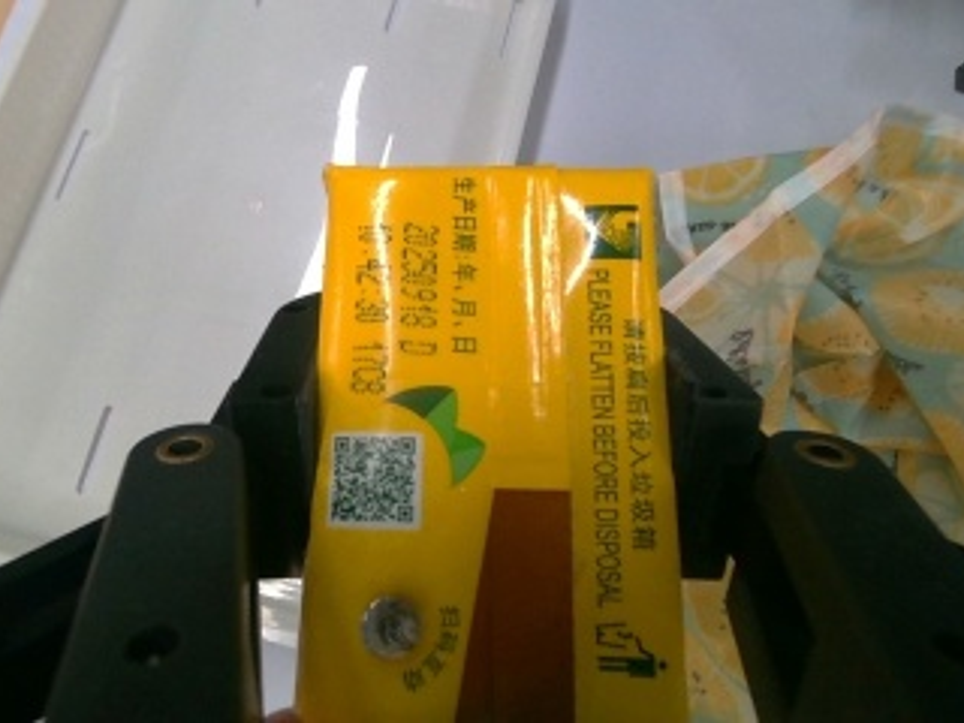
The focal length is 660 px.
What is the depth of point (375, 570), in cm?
7.9
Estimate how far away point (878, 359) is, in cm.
23.6
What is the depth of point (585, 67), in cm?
29.8
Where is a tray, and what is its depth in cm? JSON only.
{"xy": [161, 182], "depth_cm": 28.5}
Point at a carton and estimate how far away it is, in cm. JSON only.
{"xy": [486, 438], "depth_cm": 8.4}
